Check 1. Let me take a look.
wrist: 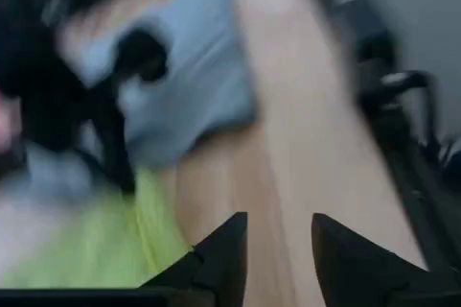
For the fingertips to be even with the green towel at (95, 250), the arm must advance 99 millimeters.
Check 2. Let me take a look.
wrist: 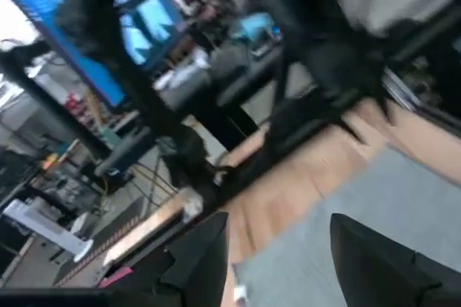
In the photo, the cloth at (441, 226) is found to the right of the gripper.
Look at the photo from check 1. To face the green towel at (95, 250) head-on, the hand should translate 127 millimeters left and 79 millimeters down.
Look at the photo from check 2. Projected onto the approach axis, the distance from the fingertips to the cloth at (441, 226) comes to 180 millimeters.
